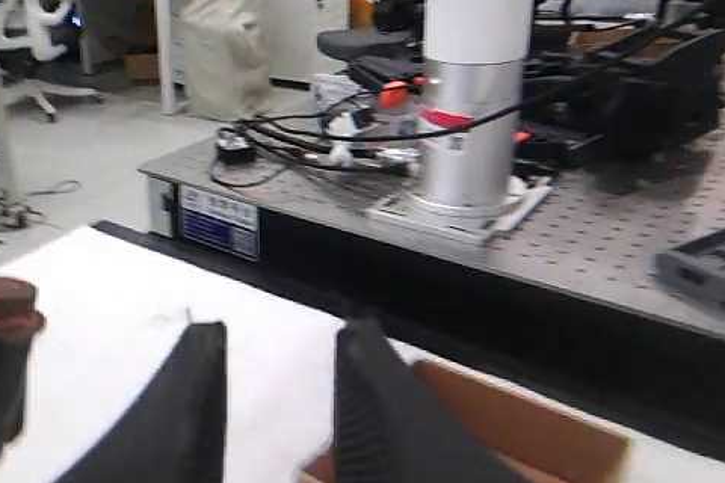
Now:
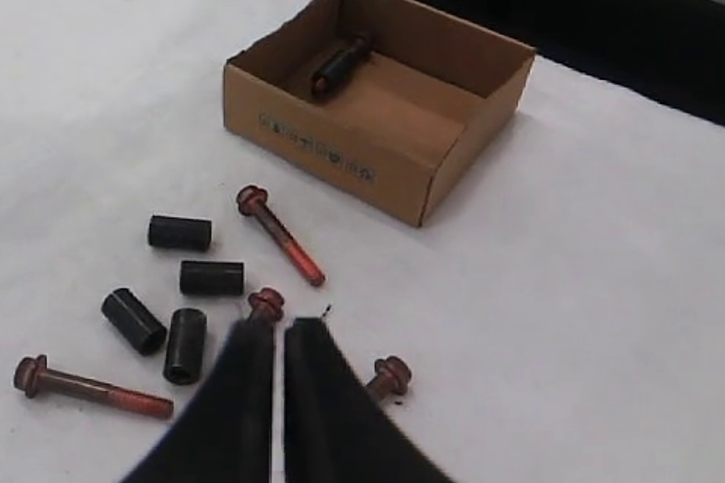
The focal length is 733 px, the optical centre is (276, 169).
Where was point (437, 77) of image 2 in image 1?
[532, 467]
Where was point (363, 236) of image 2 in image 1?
out of view
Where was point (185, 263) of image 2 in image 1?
out of view
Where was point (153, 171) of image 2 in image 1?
out of view
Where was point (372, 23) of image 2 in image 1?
[452, 405]
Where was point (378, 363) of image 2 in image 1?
out of view
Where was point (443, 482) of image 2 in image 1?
on the gripper
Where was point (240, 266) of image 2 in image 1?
out of view
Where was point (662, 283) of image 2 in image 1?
out of view
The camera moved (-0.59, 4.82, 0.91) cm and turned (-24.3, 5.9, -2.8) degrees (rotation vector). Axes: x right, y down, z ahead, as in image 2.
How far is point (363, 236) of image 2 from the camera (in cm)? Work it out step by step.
Match in image 1: out of view, so can't triangulate
Depth ≈ 42.9 cm
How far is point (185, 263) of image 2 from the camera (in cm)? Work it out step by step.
Match in image 1: out of view, so can't triangulate
Depth ≈ 39.0 cm
